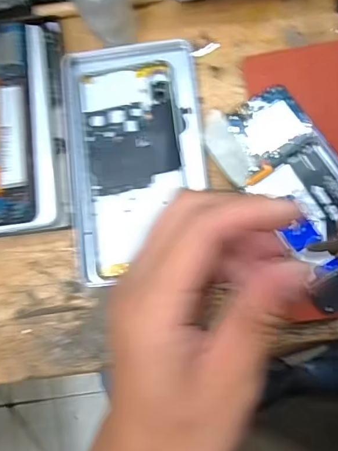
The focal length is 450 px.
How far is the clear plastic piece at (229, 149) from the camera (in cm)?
33.3
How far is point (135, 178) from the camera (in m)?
0.336
